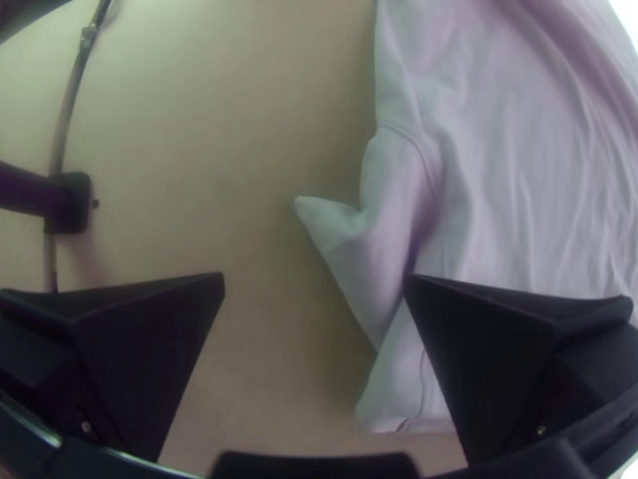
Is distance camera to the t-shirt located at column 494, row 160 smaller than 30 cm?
yes
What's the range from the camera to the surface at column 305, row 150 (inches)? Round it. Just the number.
7
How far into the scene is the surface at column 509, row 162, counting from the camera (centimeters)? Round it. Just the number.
18
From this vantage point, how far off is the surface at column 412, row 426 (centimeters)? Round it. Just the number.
15
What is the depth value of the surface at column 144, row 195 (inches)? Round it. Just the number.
7
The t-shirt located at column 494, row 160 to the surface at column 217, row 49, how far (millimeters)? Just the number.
215
